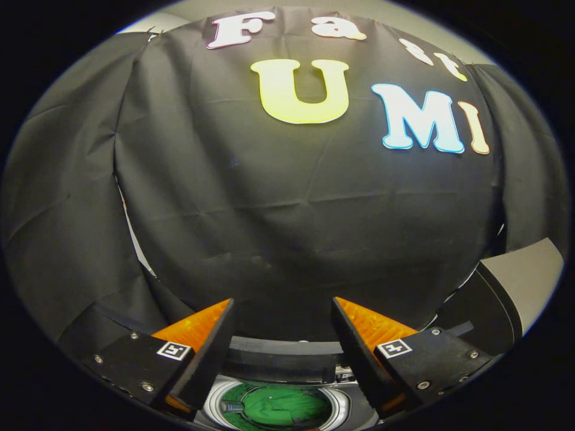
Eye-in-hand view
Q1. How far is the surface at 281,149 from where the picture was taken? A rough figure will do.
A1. about 55 cm

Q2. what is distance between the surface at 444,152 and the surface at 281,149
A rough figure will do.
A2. about 60 cm

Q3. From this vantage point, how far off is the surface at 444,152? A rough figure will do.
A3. about 52 cm

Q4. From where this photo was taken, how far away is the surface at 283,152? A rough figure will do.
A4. about 56 cm

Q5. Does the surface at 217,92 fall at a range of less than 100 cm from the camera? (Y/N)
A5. Y

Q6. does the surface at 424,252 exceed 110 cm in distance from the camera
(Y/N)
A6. N

